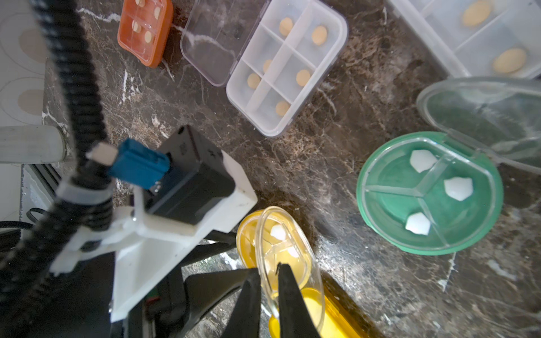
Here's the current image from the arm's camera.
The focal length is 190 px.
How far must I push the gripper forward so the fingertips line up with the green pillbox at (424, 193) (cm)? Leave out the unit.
4.8
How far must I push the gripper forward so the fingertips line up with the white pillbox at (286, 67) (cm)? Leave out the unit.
11.4
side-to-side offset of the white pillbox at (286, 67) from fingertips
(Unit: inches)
0.5 to the right
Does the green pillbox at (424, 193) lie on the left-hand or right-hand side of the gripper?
right
